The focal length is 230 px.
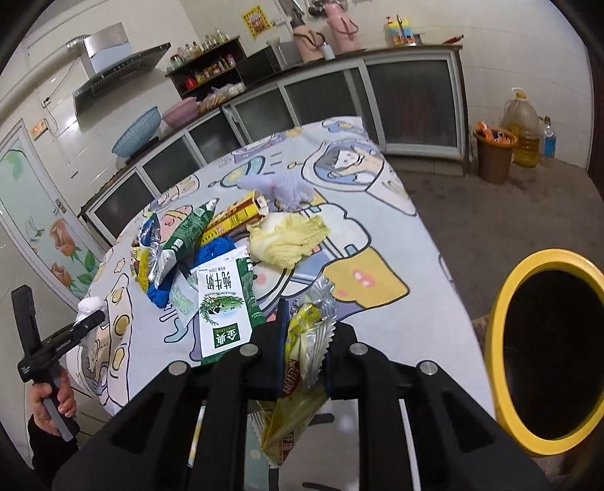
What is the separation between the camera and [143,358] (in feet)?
0.768

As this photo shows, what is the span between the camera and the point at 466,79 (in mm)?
936

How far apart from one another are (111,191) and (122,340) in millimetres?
1426

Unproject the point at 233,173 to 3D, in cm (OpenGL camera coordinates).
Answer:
(-18.5, 19.2, -58.5)

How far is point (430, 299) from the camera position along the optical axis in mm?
182

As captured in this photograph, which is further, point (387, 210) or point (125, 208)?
point (125, 208)

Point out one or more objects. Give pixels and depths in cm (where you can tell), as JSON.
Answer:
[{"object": "cabbage leaf", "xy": [287, 242], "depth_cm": 27.7}, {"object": "blue rag", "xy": [215, 246], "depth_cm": 30.8}, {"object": "green milk carton", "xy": [223, 306], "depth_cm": 23.4}, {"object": "yellow-rimmed bin", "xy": [502, 332]}, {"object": "yellow snack wrapper", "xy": [302, 363], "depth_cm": 8.7}]

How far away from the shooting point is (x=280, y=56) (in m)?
1.289

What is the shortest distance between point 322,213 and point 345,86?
3.697 feet

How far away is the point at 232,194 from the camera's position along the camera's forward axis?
19.31 inches

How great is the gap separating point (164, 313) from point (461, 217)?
3.694 feet

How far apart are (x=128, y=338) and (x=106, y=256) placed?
1.529 feet

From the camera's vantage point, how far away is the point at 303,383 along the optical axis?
8.4cm

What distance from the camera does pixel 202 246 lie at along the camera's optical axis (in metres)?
0.342

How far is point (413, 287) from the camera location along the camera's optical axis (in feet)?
0.643

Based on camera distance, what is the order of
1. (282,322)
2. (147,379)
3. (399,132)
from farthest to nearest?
1. (399,132)
2. (147,379)
3. (282,322)

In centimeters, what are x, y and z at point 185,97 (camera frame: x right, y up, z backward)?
(-121.2, 153.8, -182.1)

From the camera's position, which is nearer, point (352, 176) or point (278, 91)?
point (352, 176)
